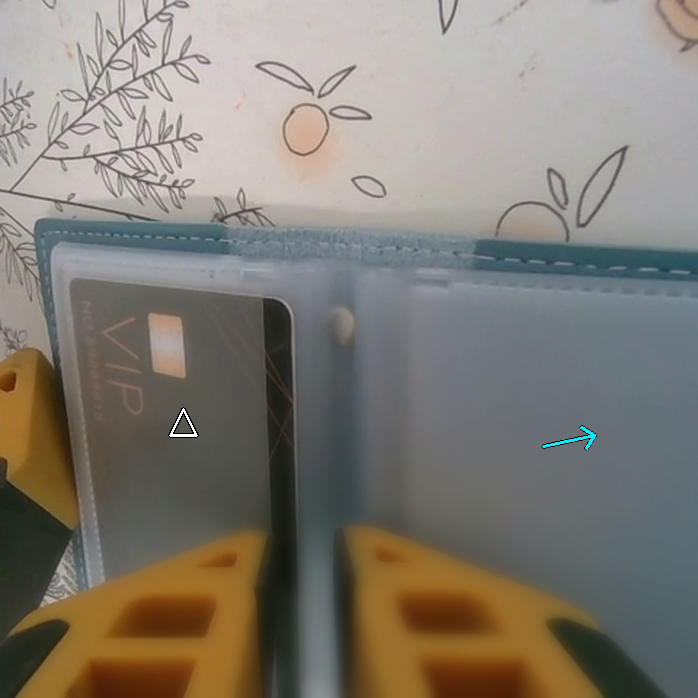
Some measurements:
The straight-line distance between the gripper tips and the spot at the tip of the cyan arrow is 48 mm.
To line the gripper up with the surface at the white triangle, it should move 23 mm left and 10 mm up.
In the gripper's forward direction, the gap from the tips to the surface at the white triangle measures 24 mm.
